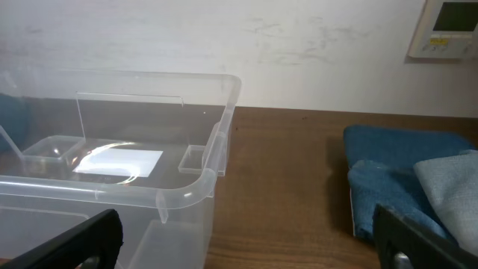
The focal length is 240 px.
Tell me the gap between the fingertips and the garment at <447, 175>. [mm]
around 282 mm

Please report the distance between the fingertips and the container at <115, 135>. [mm]
around 433 mm

